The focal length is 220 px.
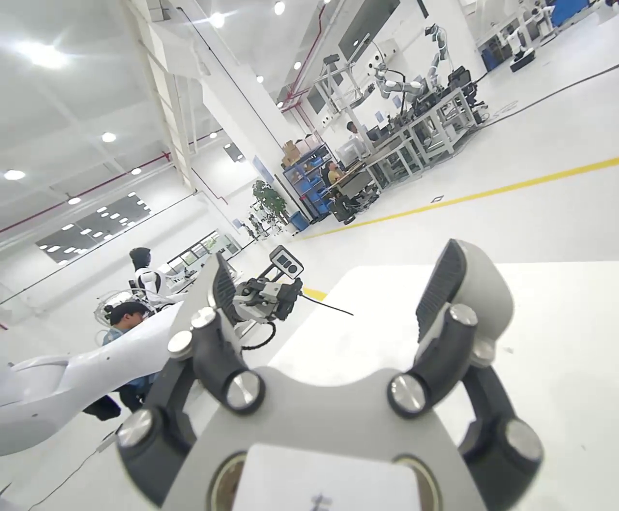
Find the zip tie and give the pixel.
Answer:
(328, 308)

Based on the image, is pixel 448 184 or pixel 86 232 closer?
pixel 448 184

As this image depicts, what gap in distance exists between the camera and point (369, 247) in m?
2.606

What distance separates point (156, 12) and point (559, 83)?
6129mm

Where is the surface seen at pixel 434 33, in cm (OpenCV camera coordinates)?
(166.9, -323.0, 338.3)

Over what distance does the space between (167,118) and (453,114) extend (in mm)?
6090

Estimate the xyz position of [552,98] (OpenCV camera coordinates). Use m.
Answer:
(2.995, -1.881, 2.877)

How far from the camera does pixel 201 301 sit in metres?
0.086

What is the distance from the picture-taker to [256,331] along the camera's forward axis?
101.01 inches

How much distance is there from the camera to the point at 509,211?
1.624 m

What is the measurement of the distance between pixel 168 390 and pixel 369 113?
5.495 meters

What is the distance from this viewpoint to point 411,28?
4.824 meters

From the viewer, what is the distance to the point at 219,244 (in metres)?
6.287

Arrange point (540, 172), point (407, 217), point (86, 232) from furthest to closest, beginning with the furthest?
point (86, 232) > point (407, 217) > point (540, 172)

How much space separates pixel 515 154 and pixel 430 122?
1.794 metres

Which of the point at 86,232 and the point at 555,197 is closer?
the point at 555,197

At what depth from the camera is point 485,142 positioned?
121.58 inches

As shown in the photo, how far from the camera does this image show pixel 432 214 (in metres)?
2.313
